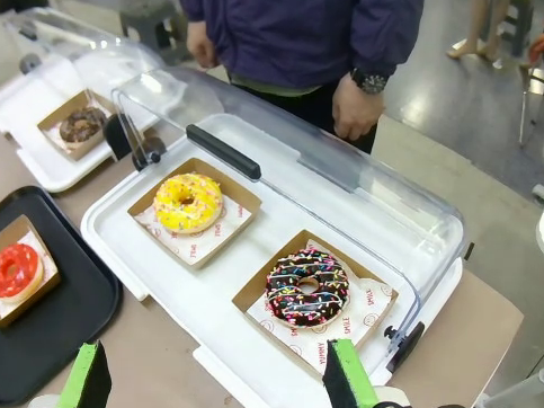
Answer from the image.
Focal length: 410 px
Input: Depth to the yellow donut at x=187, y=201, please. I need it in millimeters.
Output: Roughly 553 mm.
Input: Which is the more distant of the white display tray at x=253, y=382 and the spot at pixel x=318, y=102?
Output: I'd go with the spot at pixel x=318, y=102.
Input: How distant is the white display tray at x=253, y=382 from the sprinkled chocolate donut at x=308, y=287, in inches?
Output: Looks like 4.7 in.
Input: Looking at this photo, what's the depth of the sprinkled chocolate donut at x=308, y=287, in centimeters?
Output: I'd say 44.5 cm.
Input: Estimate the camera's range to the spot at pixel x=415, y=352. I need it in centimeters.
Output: Around 42.5 cm.
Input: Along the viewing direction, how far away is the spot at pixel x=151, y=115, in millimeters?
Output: 556 mm, roughly.
